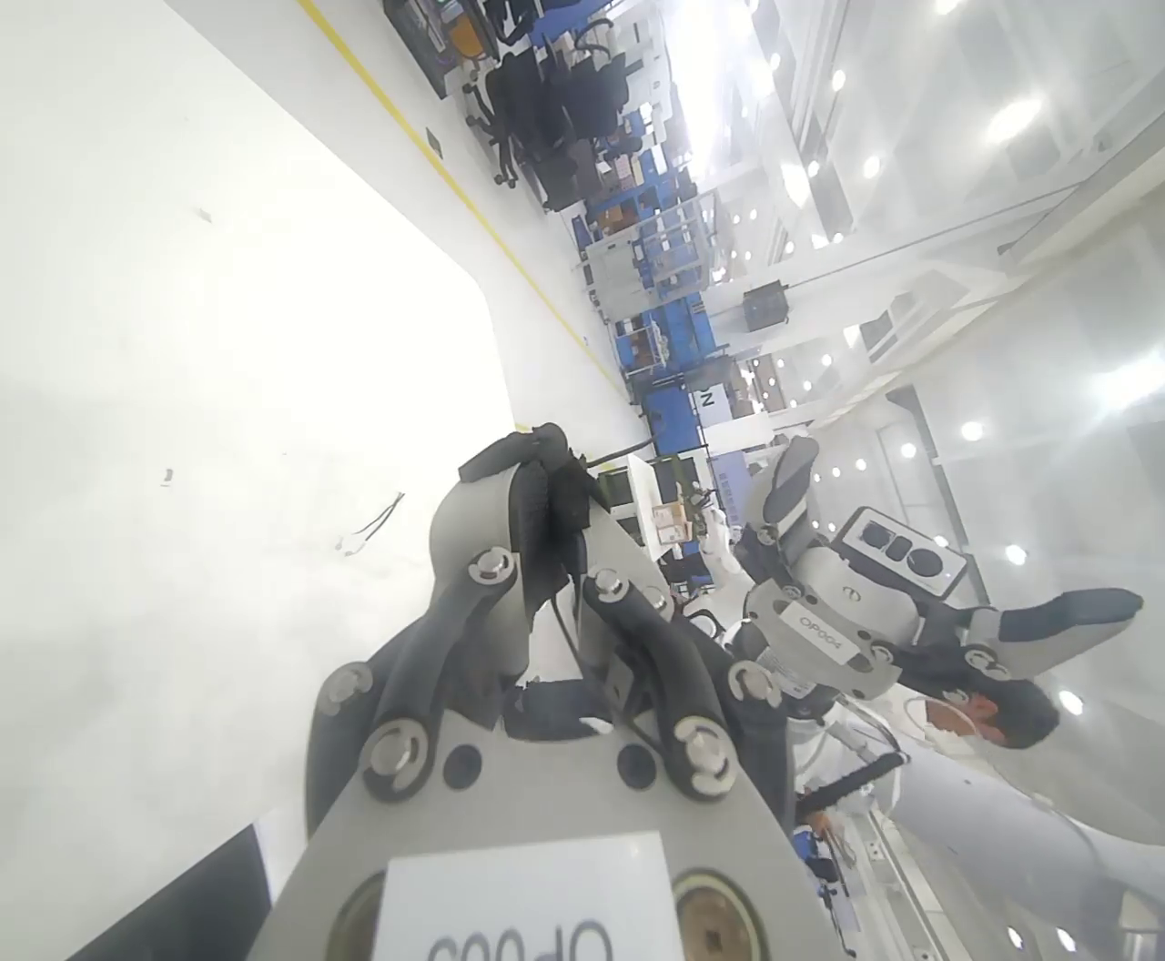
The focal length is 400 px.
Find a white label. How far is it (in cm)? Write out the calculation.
Position in the image: (592, 899)
Edge pixels: (383, 897), (672, 897)
Apparent span = 672 - 383 = 289 px
Real span ~ 3.3 cm
Depth = focal length * real span / apparent span = 400 * 3.3 / 289 = 4.6 cm
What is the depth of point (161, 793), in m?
0.208
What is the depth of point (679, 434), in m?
6.086
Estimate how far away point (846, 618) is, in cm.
20.3
